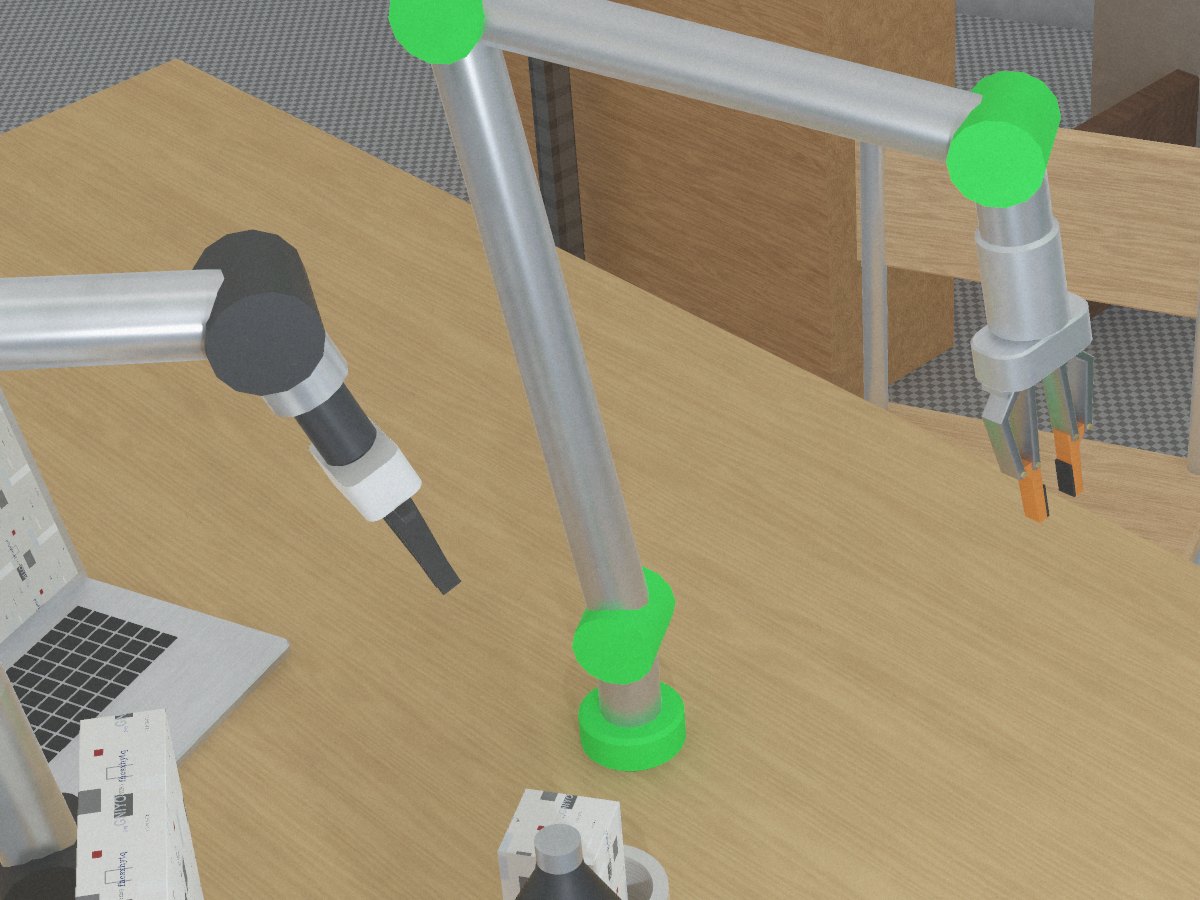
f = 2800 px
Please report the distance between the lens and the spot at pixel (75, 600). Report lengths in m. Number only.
2.52
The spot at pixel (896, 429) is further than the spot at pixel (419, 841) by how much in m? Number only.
0.43
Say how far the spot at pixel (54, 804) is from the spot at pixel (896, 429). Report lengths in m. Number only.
0.97
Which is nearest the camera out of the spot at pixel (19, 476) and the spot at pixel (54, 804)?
spot at pixel (54, 804)
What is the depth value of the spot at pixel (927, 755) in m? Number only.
2.29
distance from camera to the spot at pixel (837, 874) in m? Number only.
2.18
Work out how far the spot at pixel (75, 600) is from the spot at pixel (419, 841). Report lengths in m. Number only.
0.46
